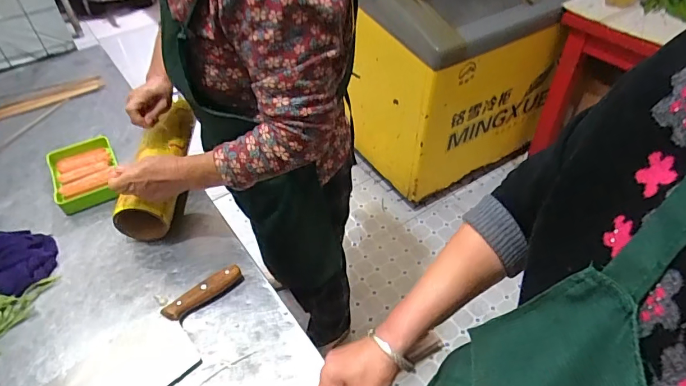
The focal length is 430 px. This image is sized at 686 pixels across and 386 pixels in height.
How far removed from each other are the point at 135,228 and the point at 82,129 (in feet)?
1.47

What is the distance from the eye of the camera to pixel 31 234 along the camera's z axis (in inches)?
30.21

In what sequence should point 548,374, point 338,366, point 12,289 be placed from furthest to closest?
1. point 12,289
2. point 338,366
3. point 548,374

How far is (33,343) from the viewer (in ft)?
2.08

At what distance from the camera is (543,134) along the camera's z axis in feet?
5.41

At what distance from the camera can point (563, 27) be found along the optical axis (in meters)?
1.46

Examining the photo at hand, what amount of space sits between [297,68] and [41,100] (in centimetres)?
85.7

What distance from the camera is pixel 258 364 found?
61.4 cm

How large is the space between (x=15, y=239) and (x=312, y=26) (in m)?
0.63

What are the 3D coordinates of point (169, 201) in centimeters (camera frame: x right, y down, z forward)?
(-29.0, 1.5, 72.1)

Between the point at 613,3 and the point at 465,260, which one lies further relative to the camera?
the point at 613,3

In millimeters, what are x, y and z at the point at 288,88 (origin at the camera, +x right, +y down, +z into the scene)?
(-72, -139, 574)

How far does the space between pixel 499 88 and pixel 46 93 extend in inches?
54.69

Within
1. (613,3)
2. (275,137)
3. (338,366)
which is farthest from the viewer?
(613,3)

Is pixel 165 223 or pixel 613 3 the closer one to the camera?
pixel 165 223

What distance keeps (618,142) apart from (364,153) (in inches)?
60.42

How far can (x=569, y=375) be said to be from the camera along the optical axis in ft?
0.88

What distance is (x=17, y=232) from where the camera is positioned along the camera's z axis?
774 millimetres

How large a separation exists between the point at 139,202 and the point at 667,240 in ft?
2.25

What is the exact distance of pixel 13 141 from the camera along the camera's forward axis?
3.200ft

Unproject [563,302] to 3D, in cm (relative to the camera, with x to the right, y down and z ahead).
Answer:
(14.2, 7.1, 27.7)

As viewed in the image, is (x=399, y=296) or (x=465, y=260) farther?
(x=399, y=296)

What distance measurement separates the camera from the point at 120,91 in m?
1.12
